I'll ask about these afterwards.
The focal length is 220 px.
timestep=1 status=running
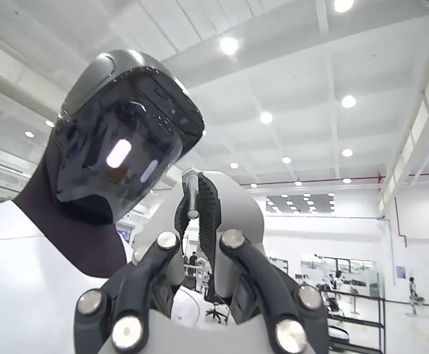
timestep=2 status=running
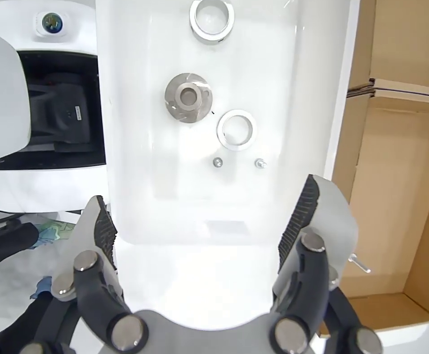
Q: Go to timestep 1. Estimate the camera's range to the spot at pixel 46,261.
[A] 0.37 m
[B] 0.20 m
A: B
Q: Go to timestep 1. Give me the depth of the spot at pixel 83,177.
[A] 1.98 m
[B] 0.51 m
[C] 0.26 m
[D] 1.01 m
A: C
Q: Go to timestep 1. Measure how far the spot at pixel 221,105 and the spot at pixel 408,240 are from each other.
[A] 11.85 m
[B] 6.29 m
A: B
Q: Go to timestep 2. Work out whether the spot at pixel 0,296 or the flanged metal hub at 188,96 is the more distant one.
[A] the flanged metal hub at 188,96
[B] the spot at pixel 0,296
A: B
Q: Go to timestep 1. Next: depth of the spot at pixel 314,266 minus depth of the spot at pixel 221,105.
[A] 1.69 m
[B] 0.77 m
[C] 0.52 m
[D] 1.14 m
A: A
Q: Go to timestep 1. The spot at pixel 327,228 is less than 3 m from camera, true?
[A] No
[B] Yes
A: A
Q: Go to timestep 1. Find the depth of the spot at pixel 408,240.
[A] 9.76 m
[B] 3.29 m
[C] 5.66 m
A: C
